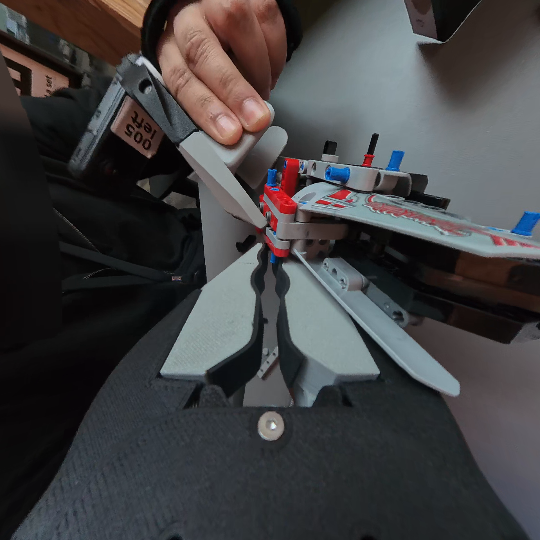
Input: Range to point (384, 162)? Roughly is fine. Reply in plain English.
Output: The distance between the lens and point (384, 162) is 19 cm.
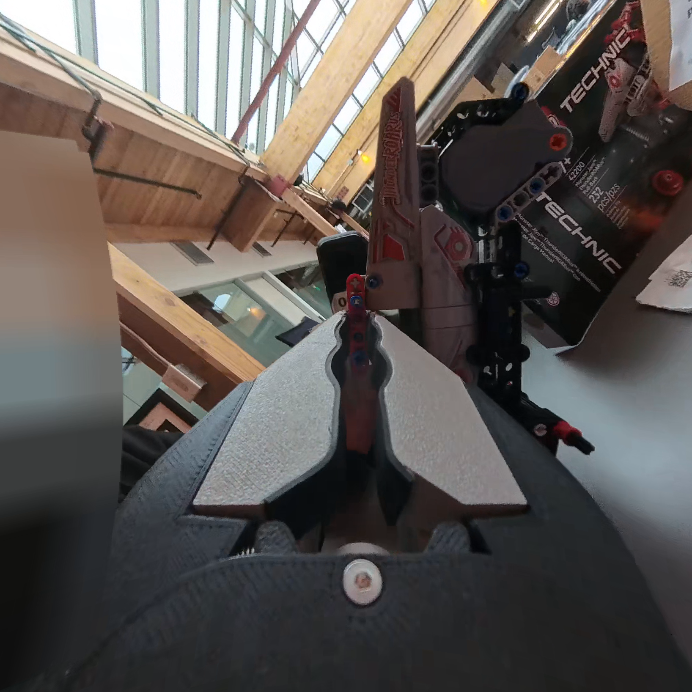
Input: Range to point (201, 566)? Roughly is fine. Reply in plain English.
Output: The distance between the lens and point (201, 566) is 6 cm.
